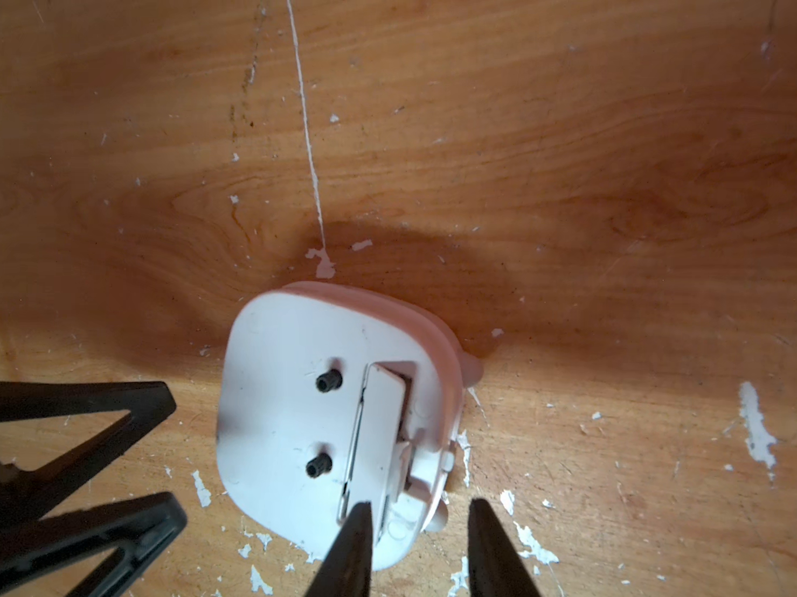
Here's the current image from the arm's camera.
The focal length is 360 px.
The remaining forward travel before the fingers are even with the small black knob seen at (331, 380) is 3.7 cm.
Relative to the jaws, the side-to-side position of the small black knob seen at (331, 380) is 3.2 cm left.
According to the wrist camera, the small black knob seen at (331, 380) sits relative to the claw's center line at 1.5 cm up.
